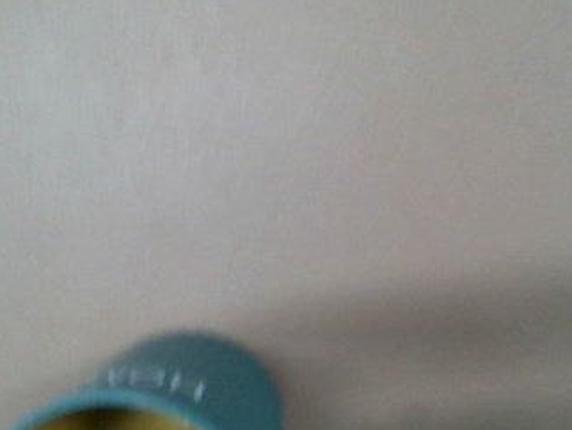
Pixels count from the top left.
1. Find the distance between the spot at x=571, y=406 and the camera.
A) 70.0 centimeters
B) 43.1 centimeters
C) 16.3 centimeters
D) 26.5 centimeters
D)
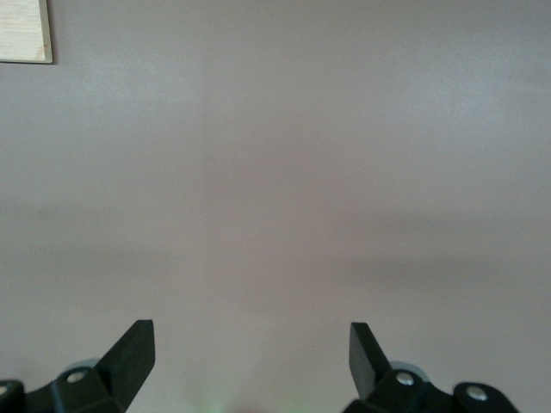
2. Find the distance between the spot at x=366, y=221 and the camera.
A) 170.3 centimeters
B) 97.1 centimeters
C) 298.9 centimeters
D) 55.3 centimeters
D)
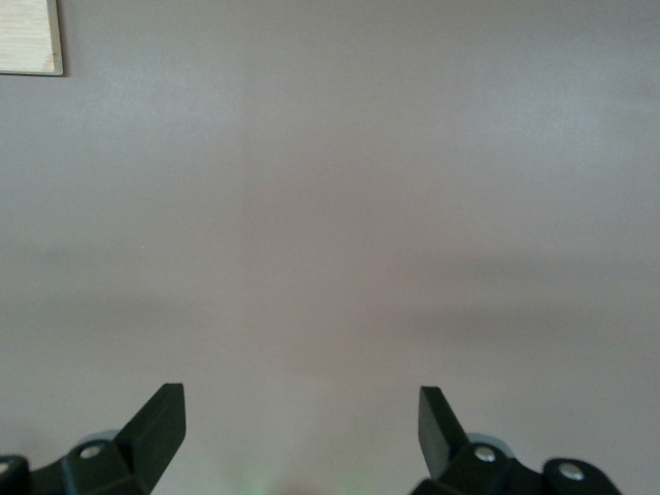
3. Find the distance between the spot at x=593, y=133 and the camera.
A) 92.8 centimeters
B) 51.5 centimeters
B)
